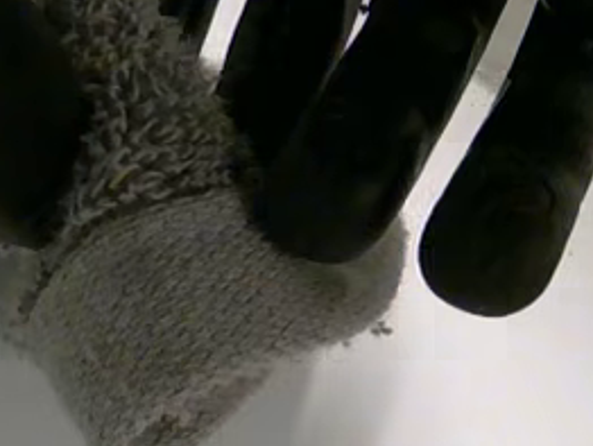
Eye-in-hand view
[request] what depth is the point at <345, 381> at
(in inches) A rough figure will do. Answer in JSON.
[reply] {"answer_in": 9}
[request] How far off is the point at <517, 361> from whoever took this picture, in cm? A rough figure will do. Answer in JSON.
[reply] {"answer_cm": 29}
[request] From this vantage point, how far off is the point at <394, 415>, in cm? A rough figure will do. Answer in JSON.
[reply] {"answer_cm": 23}
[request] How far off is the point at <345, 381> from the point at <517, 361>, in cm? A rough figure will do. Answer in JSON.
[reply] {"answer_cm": 9}
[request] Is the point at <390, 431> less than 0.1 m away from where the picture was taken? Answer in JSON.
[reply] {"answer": false}
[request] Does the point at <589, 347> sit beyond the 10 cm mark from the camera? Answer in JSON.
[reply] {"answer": true}
